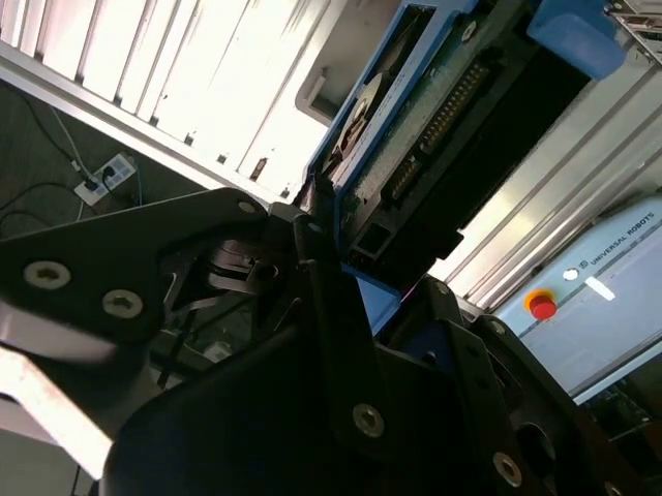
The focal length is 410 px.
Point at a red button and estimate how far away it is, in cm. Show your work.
Position in the image: (543, 307)
Edges: (537, 296), (548, 319)
Size in the image = sqrt((548 - 537)^2 + (319 - 296)^2) = 25 px
Physical size: about 3.1 cm
Distance = focal length * physical size / size in the image = 410 * 3.1 / 25 = 50.8 cm
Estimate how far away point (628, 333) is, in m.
0.54
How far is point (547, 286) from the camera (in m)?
0.50
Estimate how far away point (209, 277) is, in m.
0.10
